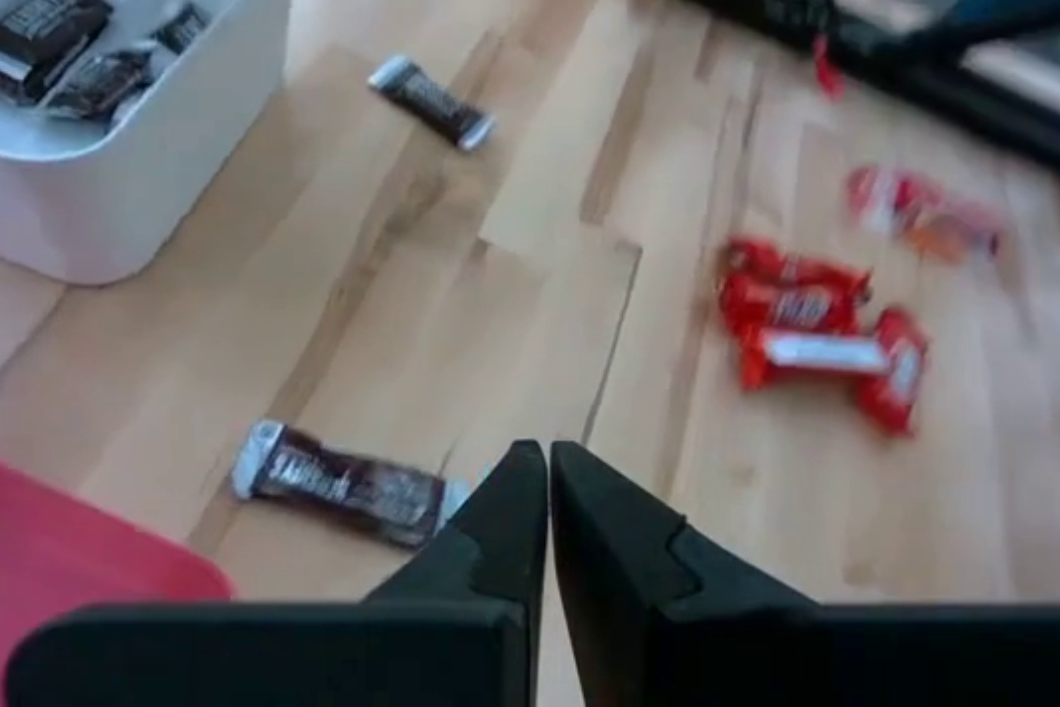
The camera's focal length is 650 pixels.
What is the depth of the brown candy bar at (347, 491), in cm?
24.3
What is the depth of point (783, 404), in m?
0.330
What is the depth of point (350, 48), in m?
0.386
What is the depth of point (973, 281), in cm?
42.4
